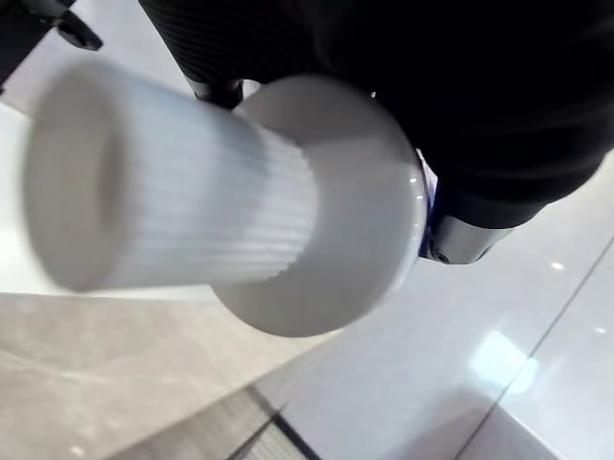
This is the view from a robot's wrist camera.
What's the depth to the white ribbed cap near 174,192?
0.048 meters

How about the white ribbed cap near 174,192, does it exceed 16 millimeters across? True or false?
True

